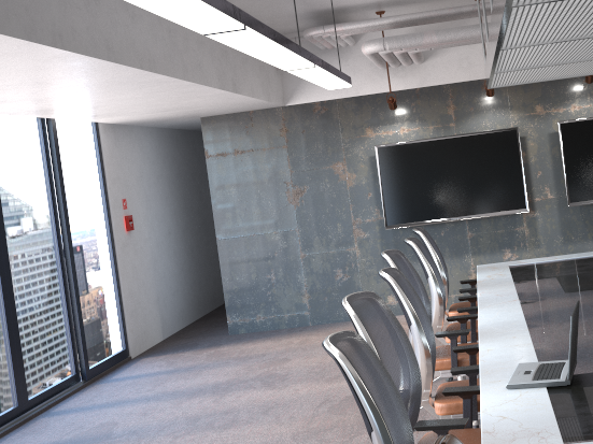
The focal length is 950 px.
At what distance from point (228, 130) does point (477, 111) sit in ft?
9.37

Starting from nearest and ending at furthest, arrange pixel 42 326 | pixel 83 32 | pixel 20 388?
pixel 83 32
pixel 20 388
pixel 42 326

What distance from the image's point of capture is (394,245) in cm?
1082

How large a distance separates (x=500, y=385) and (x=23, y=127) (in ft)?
20.4

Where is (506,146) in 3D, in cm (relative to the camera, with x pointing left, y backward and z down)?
(-232, -1038, -83)

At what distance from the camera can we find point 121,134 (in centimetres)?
1105

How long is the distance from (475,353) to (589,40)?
2.00 meters

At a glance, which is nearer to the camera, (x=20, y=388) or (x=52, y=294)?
(x=20, y=388)

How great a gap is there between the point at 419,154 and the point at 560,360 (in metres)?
6.60

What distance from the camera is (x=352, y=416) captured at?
6758 mm

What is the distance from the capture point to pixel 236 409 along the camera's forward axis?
24.7 feet

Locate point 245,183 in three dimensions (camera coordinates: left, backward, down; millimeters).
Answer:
(574, -11085, -448)

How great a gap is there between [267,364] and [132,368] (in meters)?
1.66

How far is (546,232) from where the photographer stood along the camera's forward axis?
10.5 metres

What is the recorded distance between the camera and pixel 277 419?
23.0 feet

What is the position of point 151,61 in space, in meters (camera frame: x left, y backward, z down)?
(0.97, -6.50, -1.08)

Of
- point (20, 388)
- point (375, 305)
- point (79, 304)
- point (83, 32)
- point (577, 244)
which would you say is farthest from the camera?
point (577, 244)

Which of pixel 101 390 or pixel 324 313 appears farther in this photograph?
pixel 324 313

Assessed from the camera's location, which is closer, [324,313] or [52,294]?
[52,294]

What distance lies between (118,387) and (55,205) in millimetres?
1827

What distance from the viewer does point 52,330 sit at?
906 cm

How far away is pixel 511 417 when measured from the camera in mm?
3446

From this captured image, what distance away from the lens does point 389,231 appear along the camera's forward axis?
10.8m
